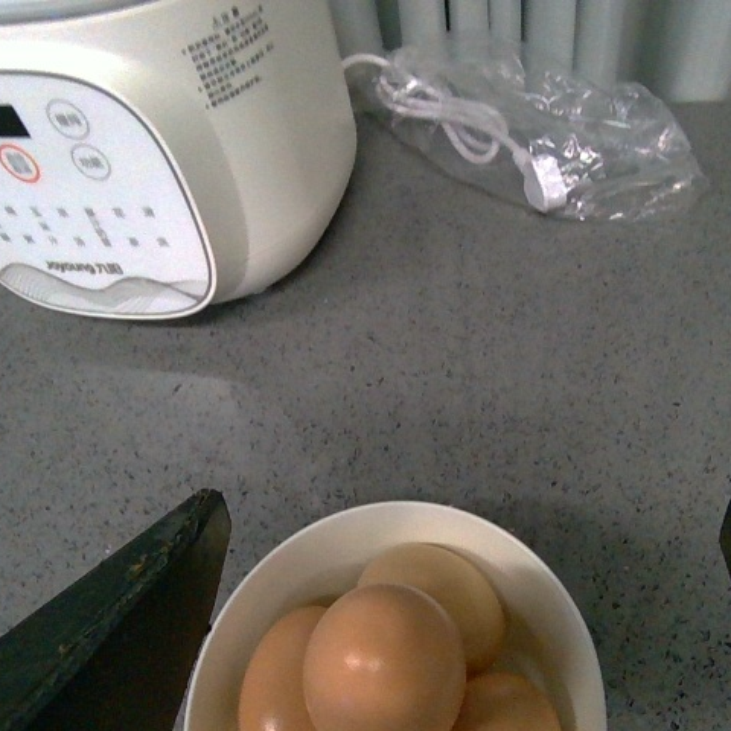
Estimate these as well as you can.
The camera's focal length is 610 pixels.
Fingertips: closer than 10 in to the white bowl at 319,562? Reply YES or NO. YES
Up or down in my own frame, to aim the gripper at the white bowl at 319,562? To aim directly at the white bowl at 319,562, the end effector must shift, in its own frame, down.
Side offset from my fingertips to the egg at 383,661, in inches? For the egg at 383,661: 0.6 in to the left.
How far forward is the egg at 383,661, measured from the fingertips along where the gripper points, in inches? 0.6 in.
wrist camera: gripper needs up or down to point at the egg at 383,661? Down.
